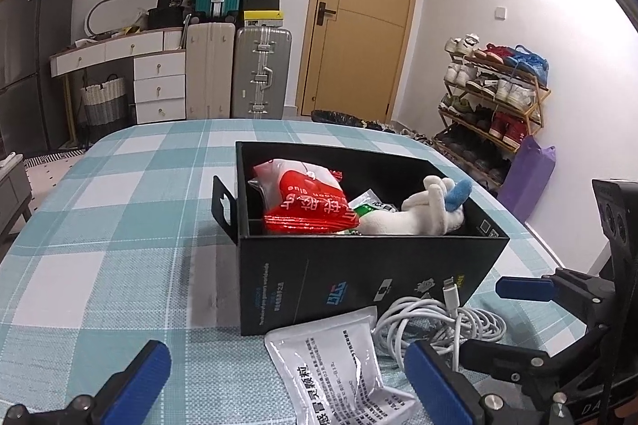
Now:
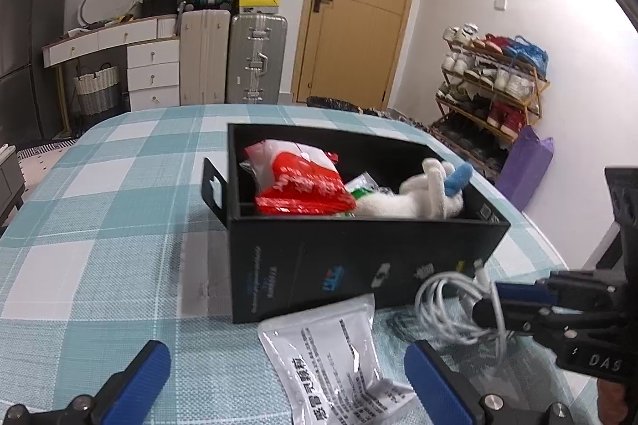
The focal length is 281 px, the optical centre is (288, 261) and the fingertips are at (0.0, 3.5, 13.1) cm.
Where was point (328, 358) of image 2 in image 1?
[332, 367]
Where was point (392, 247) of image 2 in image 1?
[394, 262]
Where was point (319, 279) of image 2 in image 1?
[324, 294]
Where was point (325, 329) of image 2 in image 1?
[329, 339]
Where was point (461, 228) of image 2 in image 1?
[461, 243]
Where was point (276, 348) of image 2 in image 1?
[282, 357]
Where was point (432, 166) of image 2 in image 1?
[432, 183]
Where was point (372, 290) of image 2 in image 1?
[374, 304]
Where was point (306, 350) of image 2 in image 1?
[311, 358]
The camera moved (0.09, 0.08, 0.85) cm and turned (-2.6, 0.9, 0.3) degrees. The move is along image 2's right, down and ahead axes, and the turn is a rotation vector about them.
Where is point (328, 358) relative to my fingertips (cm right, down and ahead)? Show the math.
Same point in image 1: (332, 367)
Lens distortion: small
Corrected for the turn = (332, 367) rotated by (2.6, -0.9, -0.3) degrees = (327, 352)
Disparity in y = 352 - 358 = -6 px, too small to triangulate
Estimated depth ~ 14.2 cm
Right of the camera ~ 2.2 cm
Down from the camera ~ 5.2 cm
From the fingertips = (right, down, depth) - fingertips = (2.2, 5.2, 14.2) - (0.0, 3.5, 13.1) = (2.2, 1.7, 1.1) cm
Between the fingers? no
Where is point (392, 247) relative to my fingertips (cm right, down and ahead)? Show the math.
Same point in image 1: (394, 262)
Lens distortion: small
Corrected for the turn = (394, 262) rotated by (2.6, -0.9, -0.3) degrees = (389, 249)
Disparity in x = 389 - 392 = -3 px, too small to triangulate
Estimated depth ~ 13.4 cm
Right of the camera ~ 5.2 cm
Down from the camera ~ -0.7 cm
From the fingertips = (right, down, depth) - fingertips = (5.2, -0.7, 13.4) - (0.0, 3.5, 13.1) = (5.2, -4.2, 0.3) cm
Between the fingers? no
